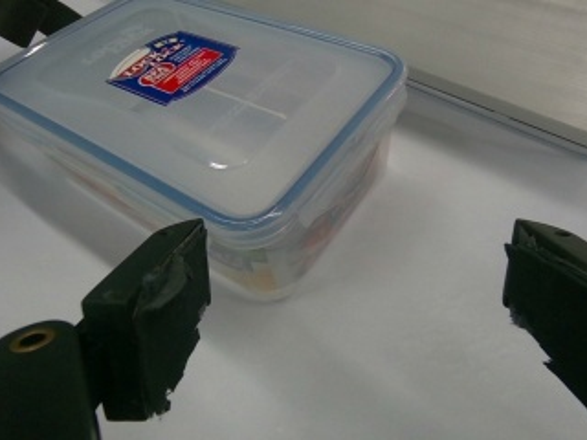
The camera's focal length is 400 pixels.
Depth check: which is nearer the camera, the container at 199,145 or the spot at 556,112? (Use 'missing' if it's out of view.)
the container at 199,145
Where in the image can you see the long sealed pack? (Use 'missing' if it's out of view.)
missing
